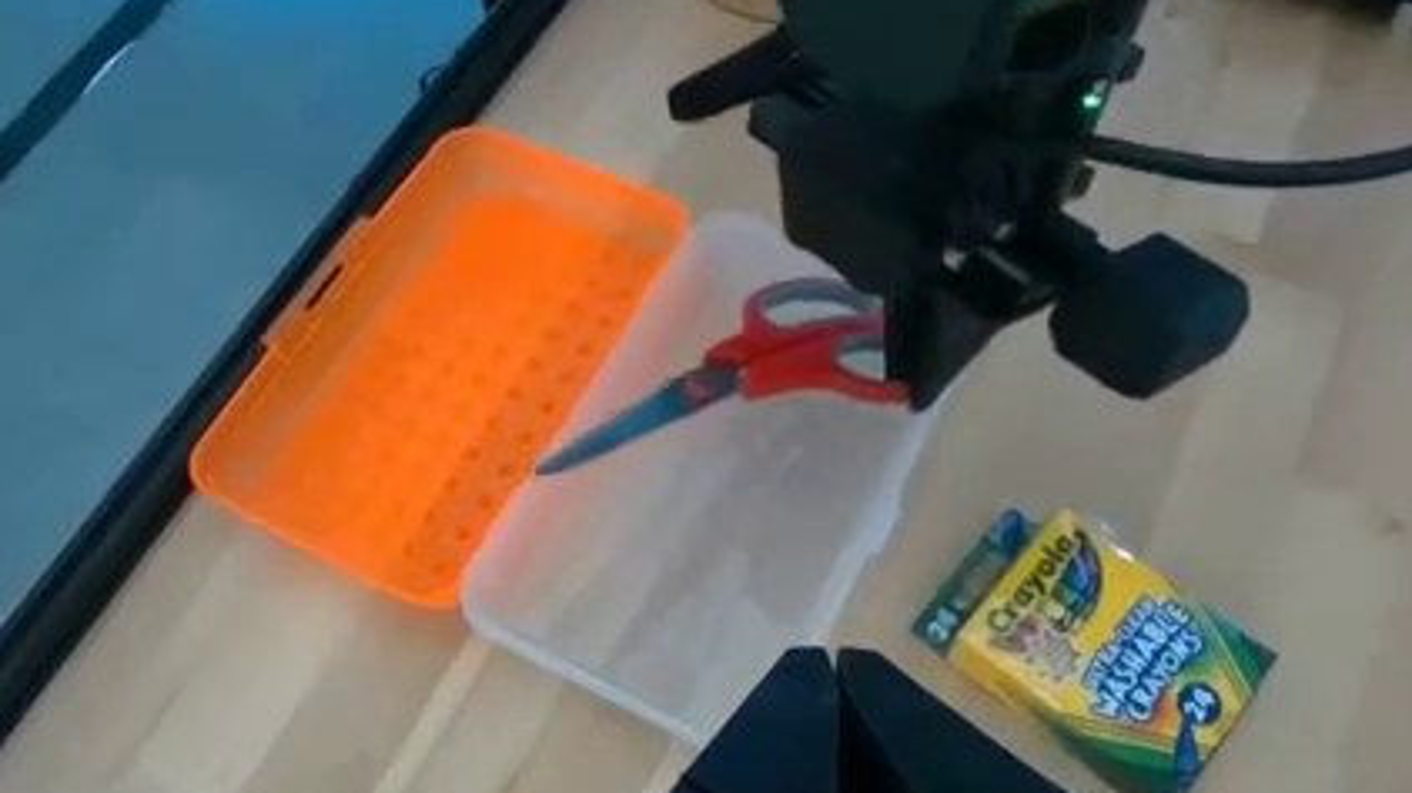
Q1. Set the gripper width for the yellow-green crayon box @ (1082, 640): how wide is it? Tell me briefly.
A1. Best guess: 7.1 cm.

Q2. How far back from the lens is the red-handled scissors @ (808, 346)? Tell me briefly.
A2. 42.3 cm or so.

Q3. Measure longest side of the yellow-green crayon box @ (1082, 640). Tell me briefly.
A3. About 11.7 cm, I think.

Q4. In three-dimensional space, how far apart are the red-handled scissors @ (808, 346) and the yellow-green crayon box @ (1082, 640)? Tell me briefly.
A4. roughly 15.3 cm

